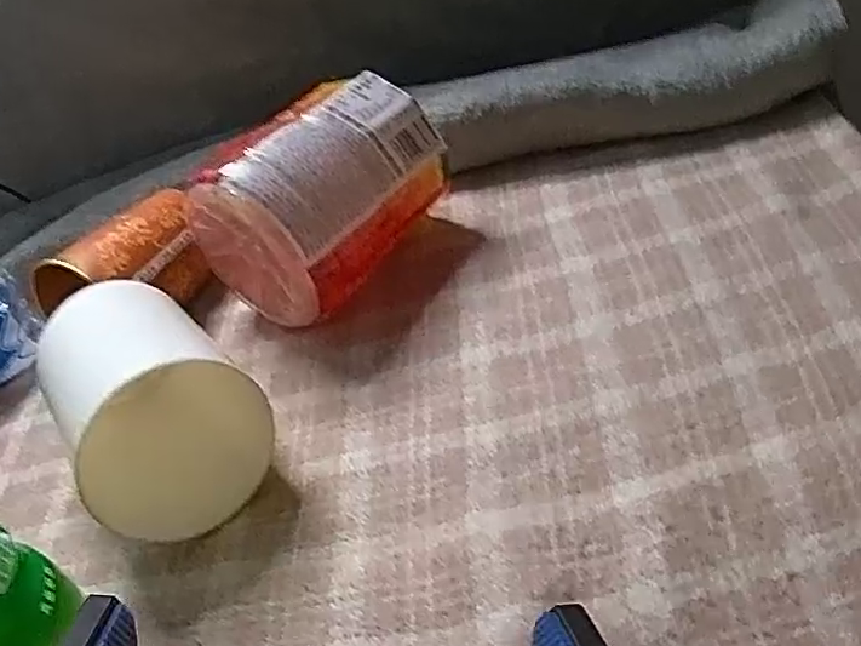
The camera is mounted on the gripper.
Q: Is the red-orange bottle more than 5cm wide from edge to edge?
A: yep
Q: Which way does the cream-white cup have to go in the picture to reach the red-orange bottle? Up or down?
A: up
